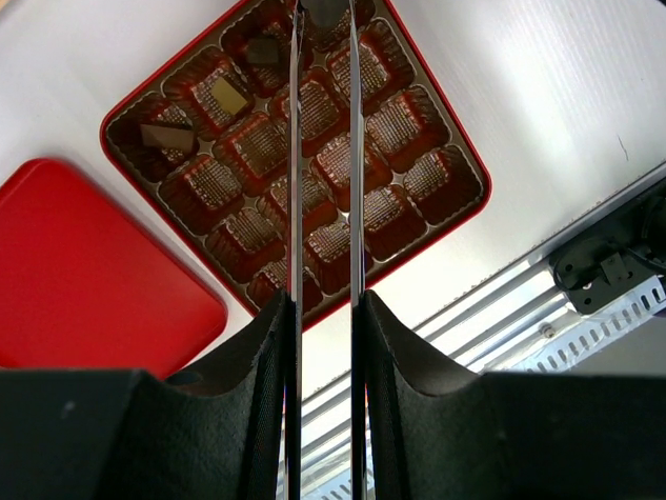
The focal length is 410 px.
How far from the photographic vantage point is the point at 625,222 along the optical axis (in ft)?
1.10

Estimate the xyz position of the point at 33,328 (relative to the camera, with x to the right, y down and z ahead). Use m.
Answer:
(-0.245, 0.065, 0.335)

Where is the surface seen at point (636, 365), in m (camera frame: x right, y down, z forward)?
(0.295, 0.113, 0.397)

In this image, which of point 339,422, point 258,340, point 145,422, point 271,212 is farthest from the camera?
point 339,422

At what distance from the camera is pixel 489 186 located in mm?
263

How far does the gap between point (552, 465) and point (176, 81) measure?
26.4cm

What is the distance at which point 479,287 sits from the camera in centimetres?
35.4

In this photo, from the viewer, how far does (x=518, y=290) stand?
0.36 meters

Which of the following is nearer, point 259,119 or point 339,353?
point 259,119

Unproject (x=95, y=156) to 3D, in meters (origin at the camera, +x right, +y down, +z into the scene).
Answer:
(-0.169, -0.067, 0.293)

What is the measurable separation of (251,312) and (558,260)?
0.25m

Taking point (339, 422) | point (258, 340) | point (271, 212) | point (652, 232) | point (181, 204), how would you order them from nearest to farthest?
point (258, 340)
point (181, 204)
point (271, 212)
point (652, 232)
point (339, 422)

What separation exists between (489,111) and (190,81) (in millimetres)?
209

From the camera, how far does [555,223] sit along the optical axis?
339 millimetres

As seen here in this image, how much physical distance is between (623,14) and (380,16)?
0.19 metres

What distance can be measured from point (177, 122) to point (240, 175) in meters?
0.05

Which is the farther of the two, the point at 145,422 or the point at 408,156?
the point at 408,156

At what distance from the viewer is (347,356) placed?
36.7 cm

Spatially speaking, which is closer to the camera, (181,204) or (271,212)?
(181,204)

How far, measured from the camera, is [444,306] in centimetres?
35.8

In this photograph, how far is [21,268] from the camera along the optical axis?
316 millimetres

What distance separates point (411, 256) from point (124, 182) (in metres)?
0.21

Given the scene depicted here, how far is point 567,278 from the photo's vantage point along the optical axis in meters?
0.35
